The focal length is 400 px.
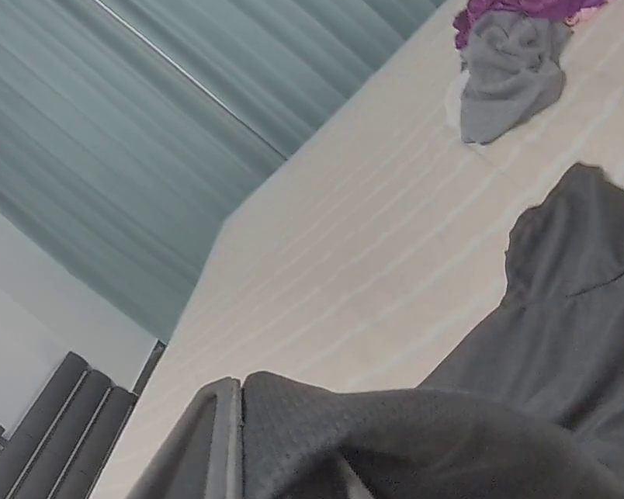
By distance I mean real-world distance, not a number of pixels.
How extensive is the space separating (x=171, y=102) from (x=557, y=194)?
1.808 metres

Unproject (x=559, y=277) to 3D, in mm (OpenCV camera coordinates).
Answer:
(214, 30, 332)

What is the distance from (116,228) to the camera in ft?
7.347

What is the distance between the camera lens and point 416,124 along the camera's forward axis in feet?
2.675

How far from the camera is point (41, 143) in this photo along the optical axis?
1.930m

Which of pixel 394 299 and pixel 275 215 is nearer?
pixel 394 299

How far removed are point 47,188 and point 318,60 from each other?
1.780 meters

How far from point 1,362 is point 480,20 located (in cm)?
280.0

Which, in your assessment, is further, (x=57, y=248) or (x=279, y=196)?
(x=57, y=248)

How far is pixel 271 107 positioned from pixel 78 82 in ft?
3.390

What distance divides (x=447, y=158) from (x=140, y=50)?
1.641m

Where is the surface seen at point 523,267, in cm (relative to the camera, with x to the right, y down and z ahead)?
(20.2, 2.2, 37.5)

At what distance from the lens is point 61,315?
2294 millimetres

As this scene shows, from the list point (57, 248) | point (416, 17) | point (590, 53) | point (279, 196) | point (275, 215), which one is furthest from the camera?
point (57, 248)

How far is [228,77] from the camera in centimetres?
172.5

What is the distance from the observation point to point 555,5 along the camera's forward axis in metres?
0.519

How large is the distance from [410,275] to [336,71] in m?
1.423

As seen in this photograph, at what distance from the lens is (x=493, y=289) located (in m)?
0.412

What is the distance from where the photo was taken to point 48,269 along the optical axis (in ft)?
7.704

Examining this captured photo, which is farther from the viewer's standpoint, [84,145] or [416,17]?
[84,145]

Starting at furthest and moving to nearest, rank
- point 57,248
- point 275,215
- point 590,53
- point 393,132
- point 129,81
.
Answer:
point 57,248
point 129,81
point 275,215
point 393,132
point 590,53

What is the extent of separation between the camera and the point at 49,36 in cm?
158.4

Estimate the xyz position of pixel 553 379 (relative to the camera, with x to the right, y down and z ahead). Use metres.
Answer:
(0.169, 0.094, 0.265)
